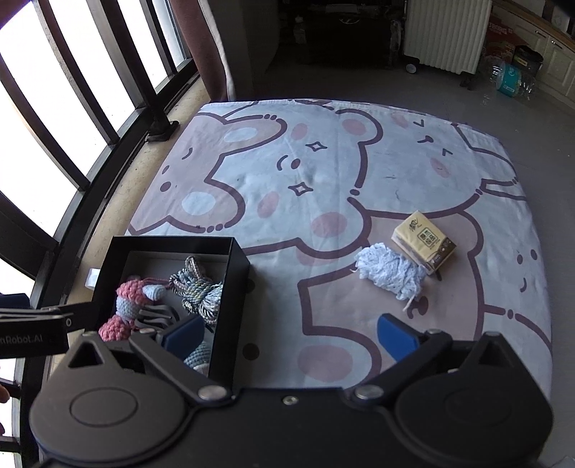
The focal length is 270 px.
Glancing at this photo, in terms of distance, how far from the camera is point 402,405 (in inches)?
1.92

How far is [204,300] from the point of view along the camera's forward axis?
288 millimetres

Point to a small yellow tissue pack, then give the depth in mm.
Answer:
(424,241), 304 mm

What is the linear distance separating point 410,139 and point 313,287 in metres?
0.334

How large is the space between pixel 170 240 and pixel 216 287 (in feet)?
0.279

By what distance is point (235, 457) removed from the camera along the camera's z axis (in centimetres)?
3.7

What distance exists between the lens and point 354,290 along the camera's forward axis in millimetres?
312

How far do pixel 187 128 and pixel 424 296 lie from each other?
1.856 ft

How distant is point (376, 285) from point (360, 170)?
7.47 inches

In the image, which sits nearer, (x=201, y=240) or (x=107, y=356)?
(x=107, y=356)

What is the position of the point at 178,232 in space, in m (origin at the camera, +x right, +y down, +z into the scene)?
(-0.176, -0.027, 0.382)

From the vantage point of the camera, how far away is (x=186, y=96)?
71.1 cm

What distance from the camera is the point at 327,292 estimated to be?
31.4cm

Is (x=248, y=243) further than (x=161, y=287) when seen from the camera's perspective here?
Yes

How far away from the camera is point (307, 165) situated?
41.3cm

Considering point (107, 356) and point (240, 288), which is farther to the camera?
point (240, 288)

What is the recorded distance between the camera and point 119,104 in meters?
0.462

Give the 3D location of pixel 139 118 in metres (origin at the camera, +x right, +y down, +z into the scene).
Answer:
(-0.360, -0.307, 0.492)
